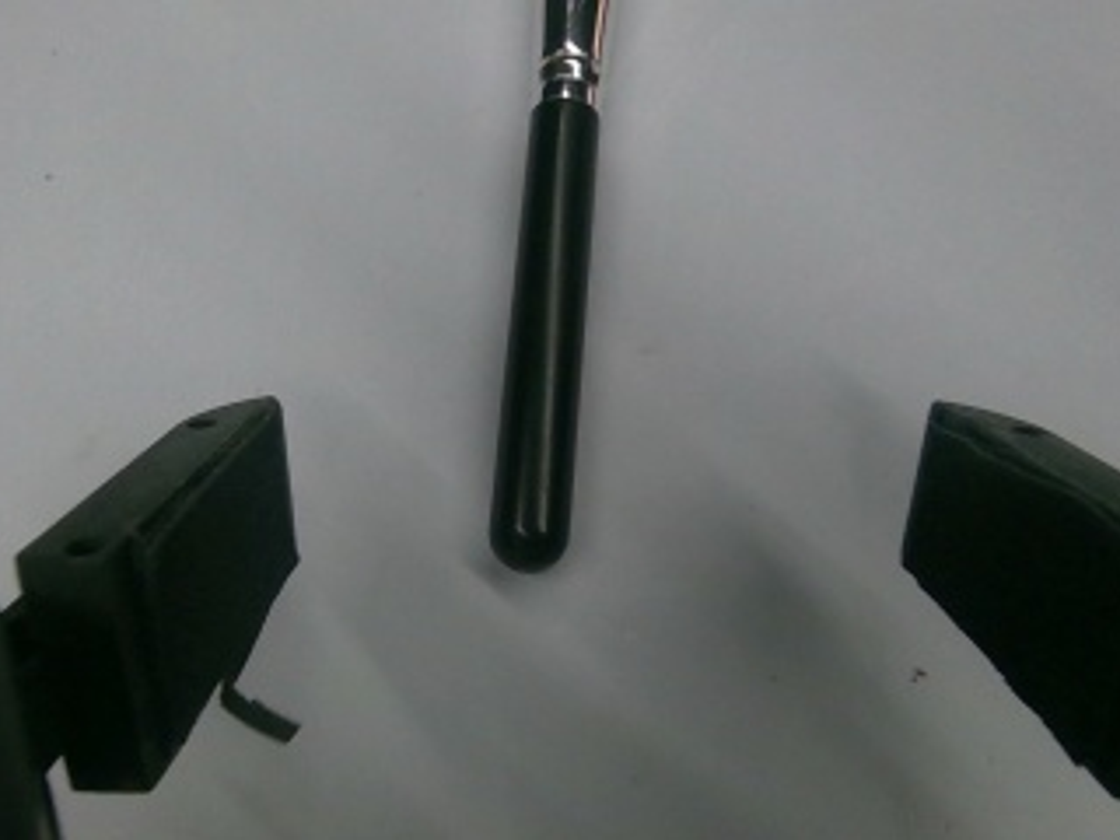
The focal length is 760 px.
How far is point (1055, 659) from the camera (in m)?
0.071
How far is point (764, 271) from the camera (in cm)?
13.0
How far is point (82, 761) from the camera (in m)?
0.063
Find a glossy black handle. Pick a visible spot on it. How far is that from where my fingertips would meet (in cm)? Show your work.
Where the fingertips would meet: pixel (597, 464), depth: about 11.2 cm
Glossy black handle: pixel (547, 323), depth: about 11.4 cm
Ahead = object depth - fingertip depth = 11.4 - 11.2 = 0.2 cm
Right of the fingertips: about -0.7 cm
Down from the fingertips: about -2.1 cm
Distance = sqrt(ahead^2 + right^2 + down^2) = sqrt(0.2^2 + (-0.7)^2 + (-2.1)^2) = 2.2 cm
